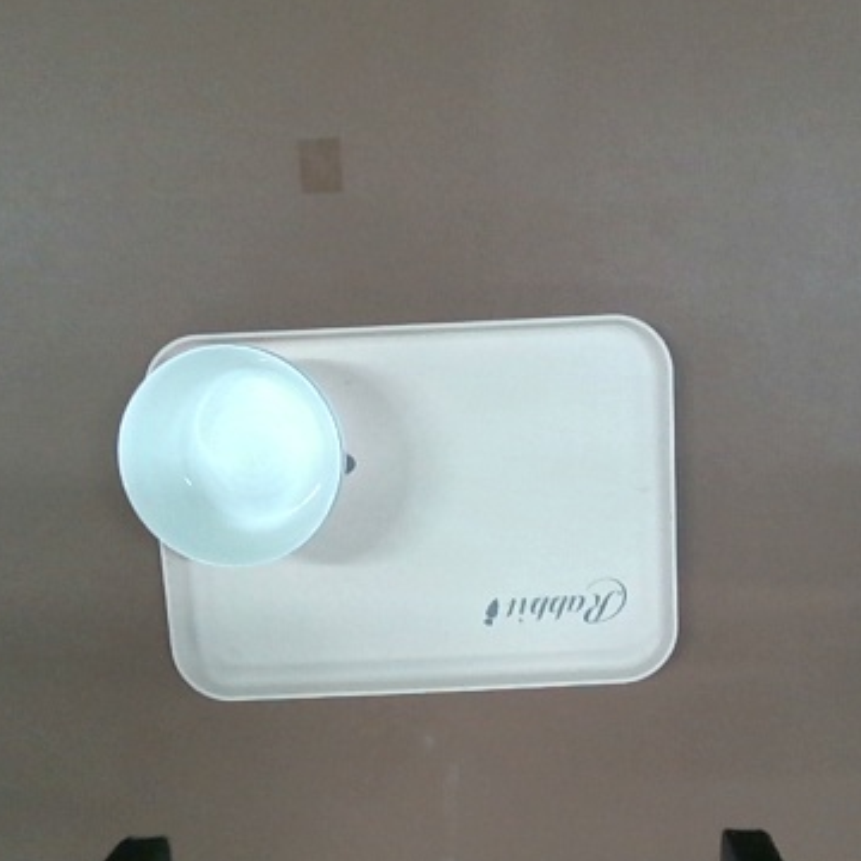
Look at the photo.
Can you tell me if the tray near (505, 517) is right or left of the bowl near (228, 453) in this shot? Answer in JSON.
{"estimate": "right"}
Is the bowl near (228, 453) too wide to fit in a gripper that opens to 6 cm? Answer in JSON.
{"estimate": true}
